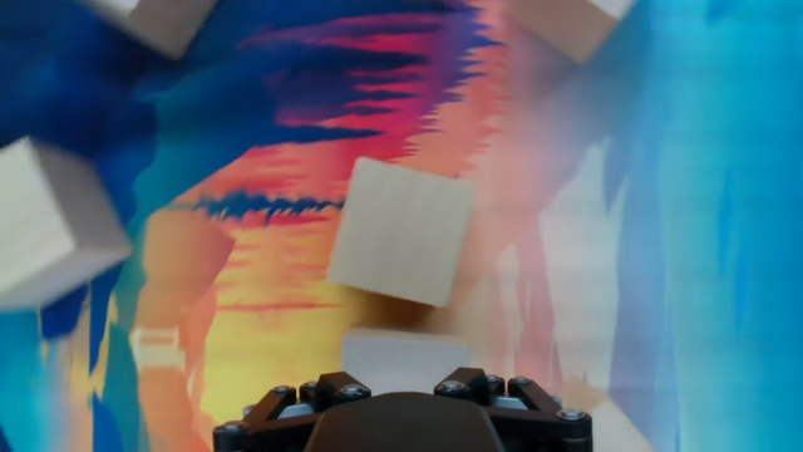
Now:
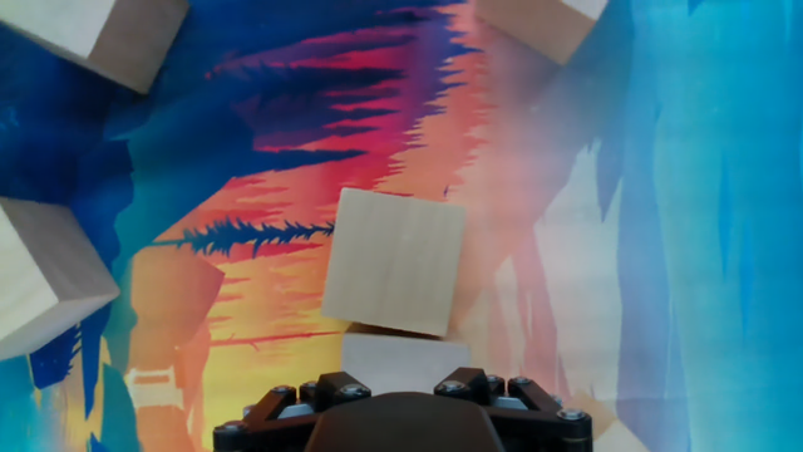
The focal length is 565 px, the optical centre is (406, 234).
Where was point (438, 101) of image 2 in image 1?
[457, 89]
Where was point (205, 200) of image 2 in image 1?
[223, 167]
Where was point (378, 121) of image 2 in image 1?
[396, 103]
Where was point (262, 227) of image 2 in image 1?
[276, 198]
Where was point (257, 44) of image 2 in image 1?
[286, 21]
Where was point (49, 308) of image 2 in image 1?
[65, 254]
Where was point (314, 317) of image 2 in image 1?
[320, 287]
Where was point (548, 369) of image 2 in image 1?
[543, 355]
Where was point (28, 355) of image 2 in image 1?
[38, 307]
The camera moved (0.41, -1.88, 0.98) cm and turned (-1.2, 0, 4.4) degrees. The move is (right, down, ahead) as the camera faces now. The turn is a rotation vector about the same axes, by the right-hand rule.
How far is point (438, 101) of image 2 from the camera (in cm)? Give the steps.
Match in image 1: (457, 89)
Lens distortion: small
With the camera's turn undone = (457, 89) rotated by (1.2, 0, -4.4) degrees = (445, 73)
Parallax in y = 73 - 101 = -28 px
Pixels from centre = 73 - 234 = -161 px
Depth = (focal length * move down - pixels from centre * move ahead) / parallax = (565 * (-1.88) - (-161) * 0.98) / (-28) = (-1062.2 - (-157.78)) / (-28) = -904.42 / (-28) = 32.3 cm
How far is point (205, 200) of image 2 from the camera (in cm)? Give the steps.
Match in image 1: (223, 167)
Lens distortion: small
With the camera's turn undone = (223, 167) rotated by (1.2, 0, -4.4) degrees = (217, 169)
Parallax in y = 169 - 200 = -31 px
Pixels from centre = 169 - 234 = -65 px
Depth = (focal length * move down - pixels from centre * move ahead) / parallax = (565 * (-1.88) - (-65) * 0.98) / (-31) = (-1062.2 - (-63.7)) / (-31) = -998.5 / (-31) = 32.2 cm
